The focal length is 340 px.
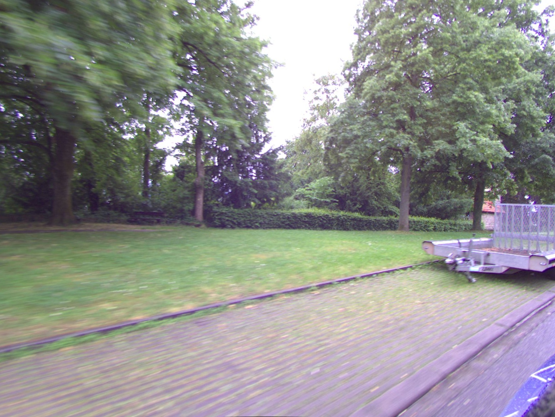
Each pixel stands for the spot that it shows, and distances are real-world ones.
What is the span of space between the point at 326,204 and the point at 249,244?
20.8 meters

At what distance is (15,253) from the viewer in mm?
5819

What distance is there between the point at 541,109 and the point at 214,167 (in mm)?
17018

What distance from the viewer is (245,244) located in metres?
9.00

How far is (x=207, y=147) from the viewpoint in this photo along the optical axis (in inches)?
780

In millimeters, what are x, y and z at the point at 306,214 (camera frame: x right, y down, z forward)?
(1877, 389, 22682)

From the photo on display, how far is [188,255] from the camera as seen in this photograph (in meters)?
6.90

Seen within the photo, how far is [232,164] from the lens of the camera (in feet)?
65.6

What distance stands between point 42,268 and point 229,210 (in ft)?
43.3

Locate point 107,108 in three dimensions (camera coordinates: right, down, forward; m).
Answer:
(-2.54, -1.43, 5.04)

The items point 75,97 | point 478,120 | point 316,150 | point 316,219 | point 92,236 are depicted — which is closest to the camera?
point 75,97

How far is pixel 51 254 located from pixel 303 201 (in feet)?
63.8

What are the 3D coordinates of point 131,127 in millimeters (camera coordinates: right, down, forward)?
(-10160, -5413, 23536)

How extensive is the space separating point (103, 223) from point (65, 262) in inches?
503

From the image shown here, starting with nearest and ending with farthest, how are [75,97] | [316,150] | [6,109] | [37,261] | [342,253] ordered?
[75,97], [37,261], [342,253], [6,109], [316,150]

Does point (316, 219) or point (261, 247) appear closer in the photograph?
point (261, 247)

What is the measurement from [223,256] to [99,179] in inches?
702

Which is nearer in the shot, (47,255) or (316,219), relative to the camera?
(47,255)

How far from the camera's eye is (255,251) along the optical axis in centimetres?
814

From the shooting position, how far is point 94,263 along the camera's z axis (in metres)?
5.75

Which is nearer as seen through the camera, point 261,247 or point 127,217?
point 261,247

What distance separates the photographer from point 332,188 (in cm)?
2520

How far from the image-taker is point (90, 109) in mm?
3803
